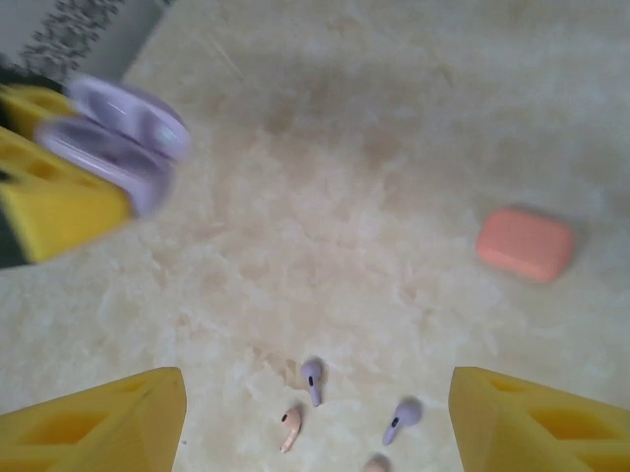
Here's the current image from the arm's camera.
To approach the lid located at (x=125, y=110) from its side facing toward the gripper, should you come in from the right or left, in the camera's view?

right

In a re-render with exponential distance fog, which would show stronger contrast, the purple earbud located at (x=311, y=369) or the lid?

the lid

Which would a lidar pulse from the camera bounce back from sooner: the purple earbud located at (x=311, y=369) or the lid?

the lid

Would the purple earbud located at (x=311, y=369) have to move rightward in the image to sit directly above or below the lid?

no

